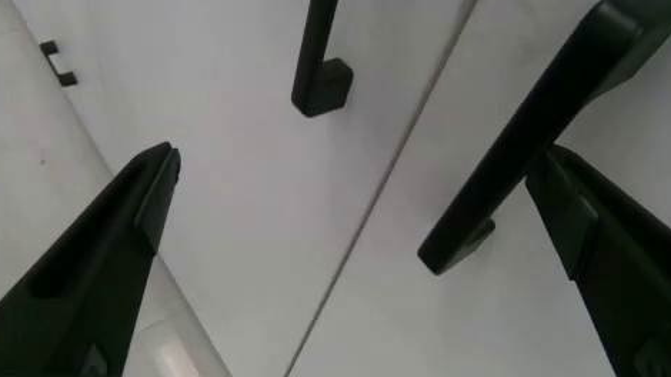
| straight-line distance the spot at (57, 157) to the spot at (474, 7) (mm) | 865 |
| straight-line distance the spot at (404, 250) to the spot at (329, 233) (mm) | 63 |
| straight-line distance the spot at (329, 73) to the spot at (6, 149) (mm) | 853 |
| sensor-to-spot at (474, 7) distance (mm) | 135 |
